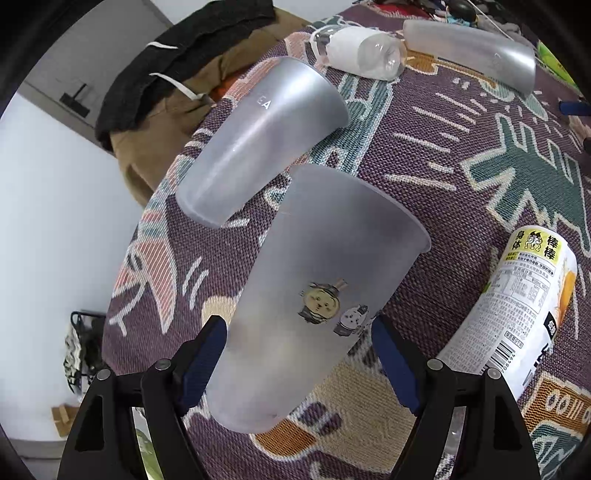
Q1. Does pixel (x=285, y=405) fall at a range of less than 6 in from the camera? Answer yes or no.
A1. Yes.

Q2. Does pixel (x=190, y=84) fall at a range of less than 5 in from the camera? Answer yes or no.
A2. No.

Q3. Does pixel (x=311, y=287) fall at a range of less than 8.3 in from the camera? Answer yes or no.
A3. Yes.

